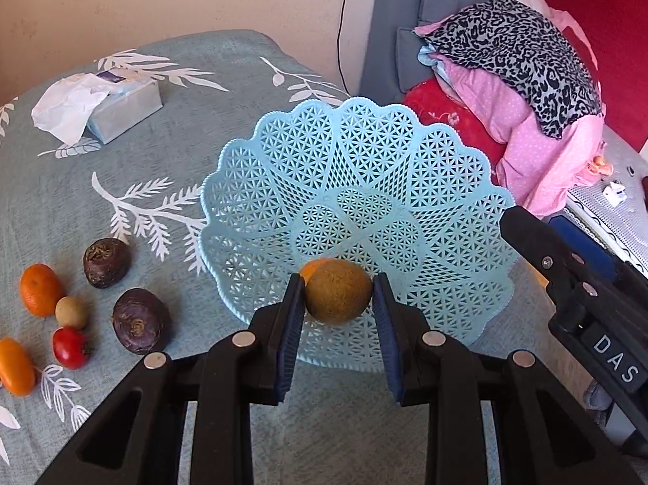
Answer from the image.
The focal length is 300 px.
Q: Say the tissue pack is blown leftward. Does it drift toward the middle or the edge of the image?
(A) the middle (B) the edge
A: (B) the edge
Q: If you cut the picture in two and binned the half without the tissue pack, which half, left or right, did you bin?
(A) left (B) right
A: (B) right
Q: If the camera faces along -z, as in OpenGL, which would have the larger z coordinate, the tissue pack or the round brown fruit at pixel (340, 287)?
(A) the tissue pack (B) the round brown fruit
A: (B) the round brown fruit
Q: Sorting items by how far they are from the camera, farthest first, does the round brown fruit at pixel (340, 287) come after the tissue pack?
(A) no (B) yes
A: (B) yes
